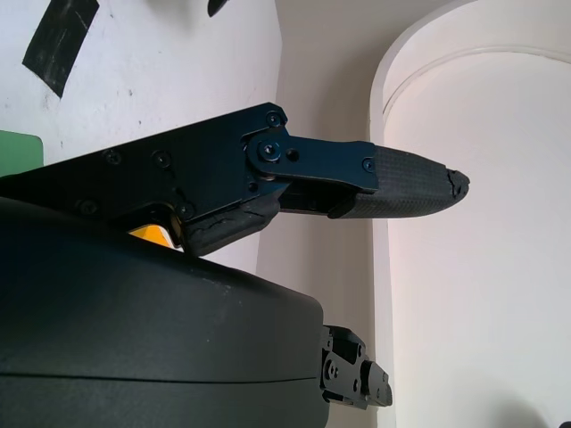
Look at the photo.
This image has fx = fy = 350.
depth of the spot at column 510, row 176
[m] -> Maybe 1.007m.
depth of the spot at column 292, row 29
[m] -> Maybe 1.216m.
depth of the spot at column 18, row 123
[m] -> Maybe 0.184m.
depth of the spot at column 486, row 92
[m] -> Maybe 1.171m.
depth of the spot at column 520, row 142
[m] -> Maybe 1.058m.
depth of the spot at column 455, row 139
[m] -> Maybe 1.108m.
